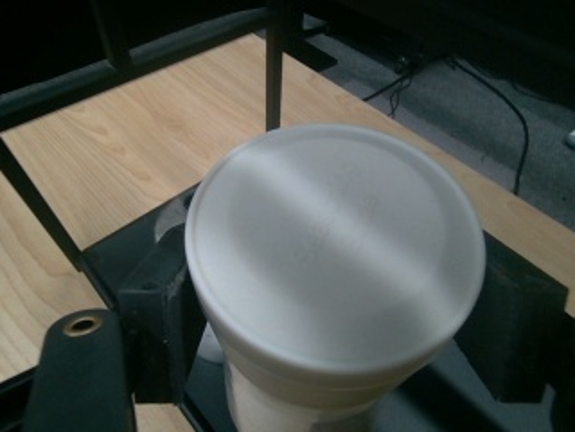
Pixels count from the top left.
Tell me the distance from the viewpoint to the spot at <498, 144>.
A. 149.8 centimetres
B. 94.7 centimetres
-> A
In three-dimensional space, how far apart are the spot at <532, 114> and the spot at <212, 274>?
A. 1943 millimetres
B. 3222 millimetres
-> A
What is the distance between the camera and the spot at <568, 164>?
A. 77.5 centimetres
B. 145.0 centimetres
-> B
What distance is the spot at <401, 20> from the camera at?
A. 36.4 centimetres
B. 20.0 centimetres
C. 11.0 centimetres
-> B
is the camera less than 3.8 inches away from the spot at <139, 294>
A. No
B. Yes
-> B
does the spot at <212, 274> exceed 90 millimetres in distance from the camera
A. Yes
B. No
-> B
